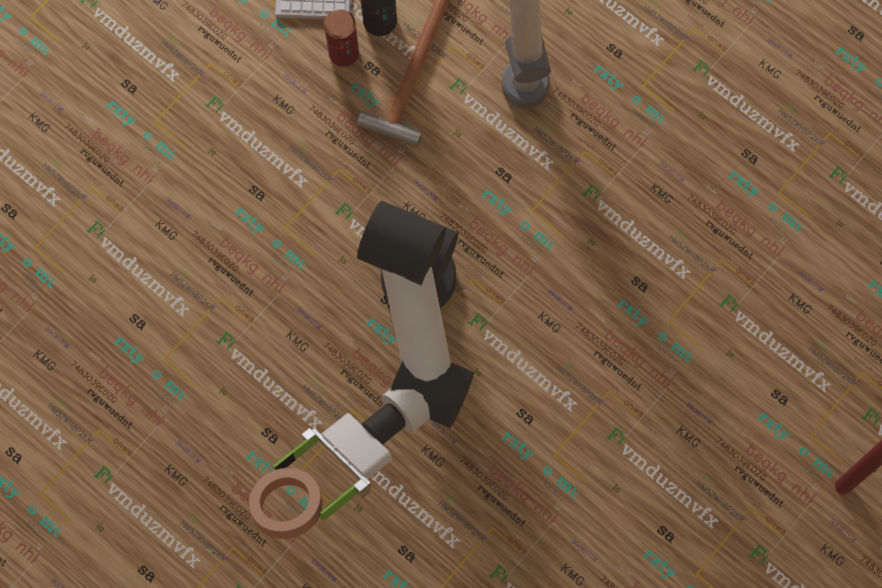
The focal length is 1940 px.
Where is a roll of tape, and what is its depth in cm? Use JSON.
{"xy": [275, 482], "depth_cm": 295.4}
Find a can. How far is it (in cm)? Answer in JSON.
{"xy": [342, 38], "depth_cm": 325.4}
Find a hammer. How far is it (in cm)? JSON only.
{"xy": [407, 84], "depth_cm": 334.3}
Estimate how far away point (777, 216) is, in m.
3.302
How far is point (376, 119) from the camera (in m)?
3.326
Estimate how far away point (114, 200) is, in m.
3.318
